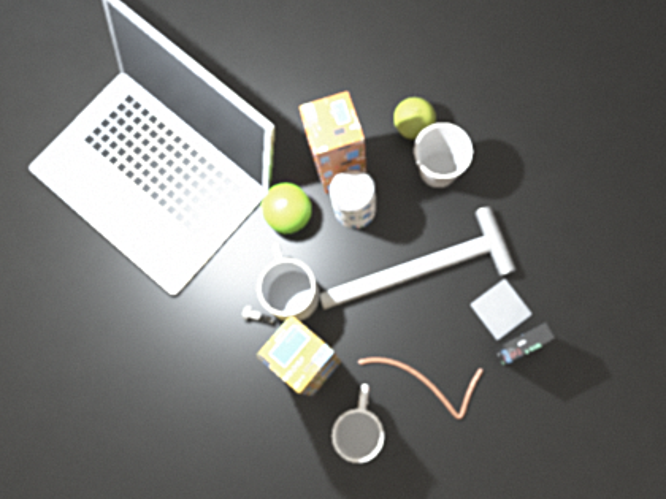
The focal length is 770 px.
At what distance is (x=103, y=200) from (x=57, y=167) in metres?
0.10

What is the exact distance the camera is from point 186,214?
127.9 cm

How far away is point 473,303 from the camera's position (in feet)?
4.04

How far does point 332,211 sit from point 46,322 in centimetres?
48.9

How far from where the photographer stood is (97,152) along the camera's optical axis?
4.298ft

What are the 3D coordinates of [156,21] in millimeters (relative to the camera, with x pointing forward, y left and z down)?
(1367, 312, -405)

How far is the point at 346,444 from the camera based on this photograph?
1.20 meters

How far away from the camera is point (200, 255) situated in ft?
4.15

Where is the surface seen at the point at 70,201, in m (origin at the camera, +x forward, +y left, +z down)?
(1.296, 0.430, -0.080)

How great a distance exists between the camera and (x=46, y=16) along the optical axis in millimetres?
1381

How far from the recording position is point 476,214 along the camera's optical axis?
1247mm

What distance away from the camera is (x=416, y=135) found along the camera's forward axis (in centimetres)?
125.3

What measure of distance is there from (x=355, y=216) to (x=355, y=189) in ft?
0.16

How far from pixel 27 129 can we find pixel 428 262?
2.357ft
